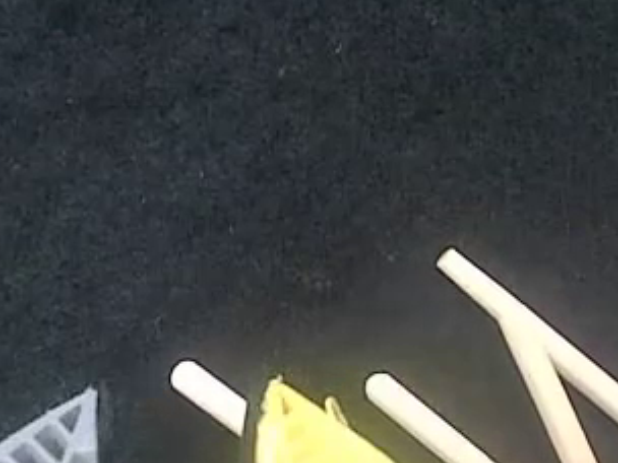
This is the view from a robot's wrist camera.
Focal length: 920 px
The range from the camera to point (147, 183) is 17 cm.
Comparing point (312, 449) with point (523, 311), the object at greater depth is point (523, 311).
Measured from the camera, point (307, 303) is 17 cm away.
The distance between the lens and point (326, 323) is 17 cm.
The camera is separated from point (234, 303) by 17 cm.
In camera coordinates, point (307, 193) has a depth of 18 cm.
